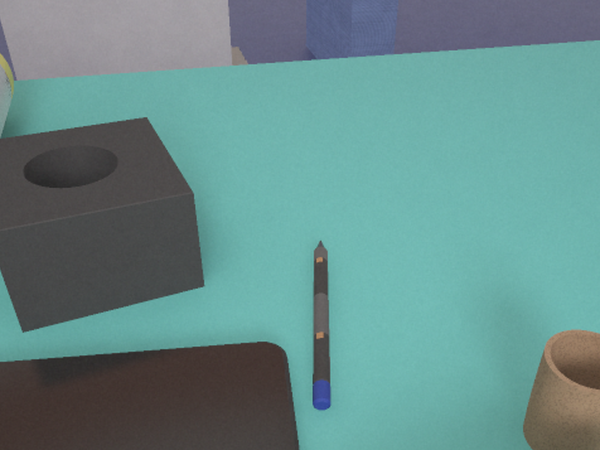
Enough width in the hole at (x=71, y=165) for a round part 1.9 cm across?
Yep
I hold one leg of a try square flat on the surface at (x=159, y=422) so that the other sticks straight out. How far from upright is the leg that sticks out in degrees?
0
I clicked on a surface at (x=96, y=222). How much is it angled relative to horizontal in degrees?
90
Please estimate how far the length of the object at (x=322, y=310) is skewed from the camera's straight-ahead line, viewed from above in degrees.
1
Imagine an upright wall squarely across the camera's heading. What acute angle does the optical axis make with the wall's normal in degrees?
33
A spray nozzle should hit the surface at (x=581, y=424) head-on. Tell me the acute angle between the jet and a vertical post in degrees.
89
